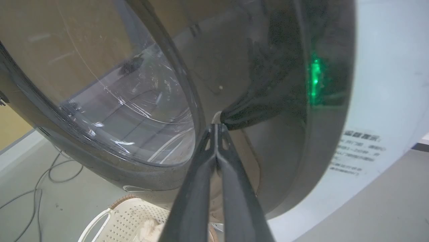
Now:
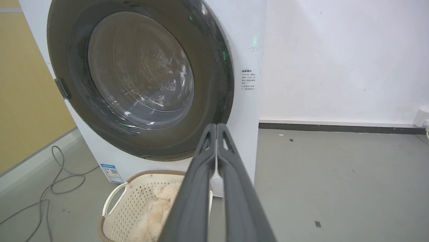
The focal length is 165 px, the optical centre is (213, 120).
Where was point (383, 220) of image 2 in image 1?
out of view
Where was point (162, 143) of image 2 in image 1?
[148, 186]
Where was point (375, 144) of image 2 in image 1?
out of view
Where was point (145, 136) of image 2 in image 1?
[123, 170]
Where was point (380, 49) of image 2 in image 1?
out of view
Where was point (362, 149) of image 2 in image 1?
out of view
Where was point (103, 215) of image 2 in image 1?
out of view
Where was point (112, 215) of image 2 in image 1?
out of view
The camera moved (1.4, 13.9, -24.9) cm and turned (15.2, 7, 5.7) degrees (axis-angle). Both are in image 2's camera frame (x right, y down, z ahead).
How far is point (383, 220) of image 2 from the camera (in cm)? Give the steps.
In image 1: out of view, so can't triangulate
Depth by eye ≈ 51.5 cm
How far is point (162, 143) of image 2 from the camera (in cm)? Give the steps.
In image 1: (148, 186)
Lens distortion: small
With the camera's turn undone = (148, 186) rotated by (-15.2, -7, -5.7) degrees = (120, 260)
Parallax in y = 260 - 143 = 117 px
Pixels from centre = 260 - 120 = 140 px
Depth = (focal length * move down - pixels from centre * move ahead) / parallax = (165 * 13.9 - 140 * (-24.9)) / 117 = (2293.5 - (-3486)) / 117 = 5779.5 / 117 = 49.4 cm
